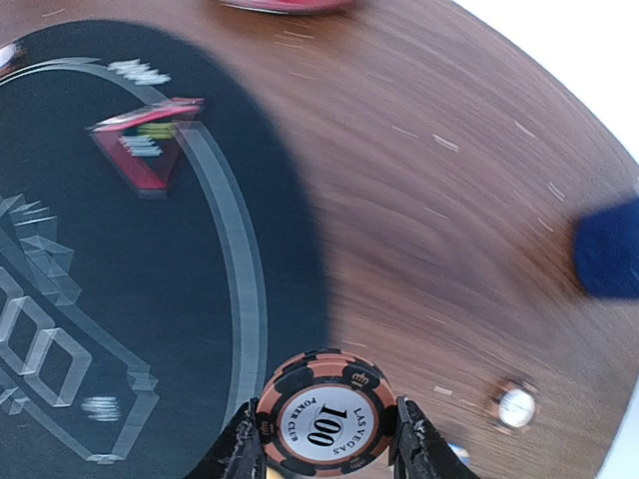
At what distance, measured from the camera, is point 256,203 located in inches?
7.86

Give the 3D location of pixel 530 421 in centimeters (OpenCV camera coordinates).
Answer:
(16.2, 14.6, 20.5)

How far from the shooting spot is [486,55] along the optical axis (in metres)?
0.25

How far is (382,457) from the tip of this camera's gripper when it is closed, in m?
0.14

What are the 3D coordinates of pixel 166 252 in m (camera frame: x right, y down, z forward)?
(-0.095, 0.010, 0.187)

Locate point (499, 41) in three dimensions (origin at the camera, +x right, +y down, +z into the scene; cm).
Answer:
(17.0, -19.0, 26.1)

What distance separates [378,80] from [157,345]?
233 millimetres

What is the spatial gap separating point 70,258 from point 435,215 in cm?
24.4

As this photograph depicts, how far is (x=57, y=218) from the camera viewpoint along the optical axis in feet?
0.58

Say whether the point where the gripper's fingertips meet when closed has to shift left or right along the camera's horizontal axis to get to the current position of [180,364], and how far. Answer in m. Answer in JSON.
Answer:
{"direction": "left", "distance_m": 0.087}

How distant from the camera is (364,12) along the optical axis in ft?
0.79

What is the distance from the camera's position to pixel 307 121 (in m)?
0.21

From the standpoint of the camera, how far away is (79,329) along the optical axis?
0.17 metres

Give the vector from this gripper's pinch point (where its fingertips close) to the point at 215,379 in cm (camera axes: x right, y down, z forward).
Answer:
(-6.6, 2.9, 8.8)

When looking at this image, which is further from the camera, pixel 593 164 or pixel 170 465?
pixel 593 164

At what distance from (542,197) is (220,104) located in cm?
25.6

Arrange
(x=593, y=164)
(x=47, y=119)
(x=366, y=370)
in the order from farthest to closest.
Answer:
(x=593, y=164) → (x=47, y=119) → (x=366, y=370)

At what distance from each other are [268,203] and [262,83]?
0.09 metres

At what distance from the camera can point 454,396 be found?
20.1 cm

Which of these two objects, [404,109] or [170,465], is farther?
[404,109]

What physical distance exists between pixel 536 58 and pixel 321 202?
11.04 inches

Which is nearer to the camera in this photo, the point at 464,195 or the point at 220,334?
the point at 220,334

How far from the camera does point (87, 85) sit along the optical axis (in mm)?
194

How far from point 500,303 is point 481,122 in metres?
0.14

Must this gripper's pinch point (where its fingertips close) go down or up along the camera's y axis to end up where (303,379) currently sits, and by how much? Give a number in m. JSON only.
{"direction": "up", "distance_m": 0.017}

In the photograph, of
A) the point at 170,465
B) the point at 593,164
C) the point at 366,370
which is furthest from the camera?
the point at 593,164

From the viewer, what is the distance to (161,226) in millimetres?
189
